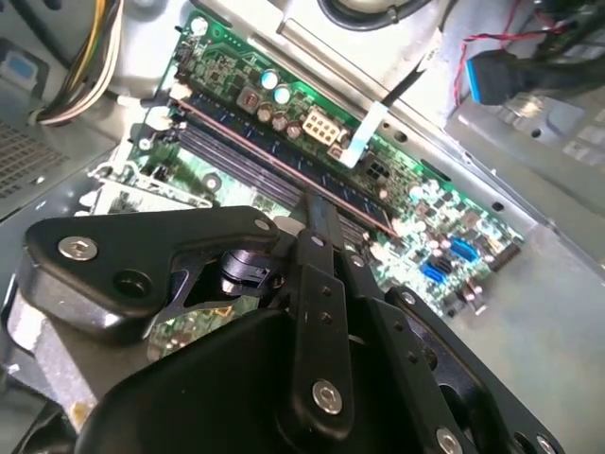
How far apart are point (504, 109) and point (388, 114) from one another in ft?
0.21

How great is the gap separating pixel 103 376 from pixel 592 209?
136 mm

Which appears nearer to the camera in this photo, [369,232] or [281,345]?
[281,345]

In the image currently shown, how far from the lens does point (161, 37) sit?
199 millimetres

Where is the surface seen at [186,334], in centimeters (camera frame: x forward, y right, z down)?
(29.3, -9.0, 8.5)

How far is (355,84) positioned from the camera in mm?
213

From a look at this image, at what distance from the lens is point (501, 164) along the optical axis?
0.530ft

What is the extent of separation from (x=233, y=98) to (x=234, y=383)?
170 millimetres

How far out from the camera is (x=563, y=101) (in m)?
0.14

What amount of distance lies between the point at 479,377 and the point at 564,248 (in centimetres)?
17.9

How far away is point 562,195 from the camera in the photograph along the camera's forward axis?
0.412 feet

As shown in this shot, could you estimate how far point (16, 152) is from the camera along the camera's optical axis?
172mm

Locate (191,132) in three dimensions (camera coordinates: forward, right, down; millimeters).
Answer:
(209, -62, -52)

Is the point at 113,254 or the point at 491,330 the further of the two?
the point at 491,330

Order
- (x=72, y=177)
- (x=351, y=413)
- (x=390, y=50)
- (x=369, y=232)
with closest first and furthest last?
(x=351, y=413)
(x=72, y=177)
(x=390, y=50)
(x=369, y=232)

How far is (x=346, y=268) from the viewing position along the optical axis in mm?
122

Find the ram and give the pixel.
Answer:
[247, 152]

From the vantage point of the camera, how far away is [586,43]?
14.2cm
